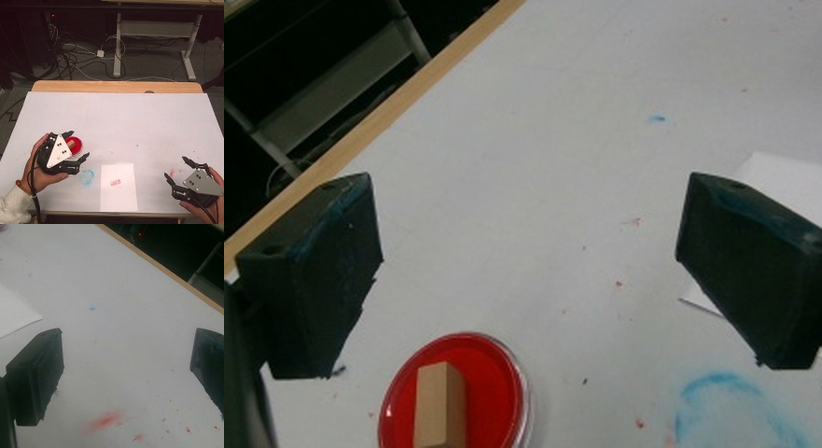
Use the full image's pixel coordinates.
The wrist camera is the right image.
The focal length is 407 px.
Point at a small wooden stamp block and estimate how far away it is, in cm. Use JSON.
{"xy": [439, 408], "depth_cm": 17.3}
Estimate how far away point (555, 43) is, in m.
0.419
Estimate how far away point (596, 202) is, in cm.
26.5
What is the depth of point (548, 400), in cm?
19.7
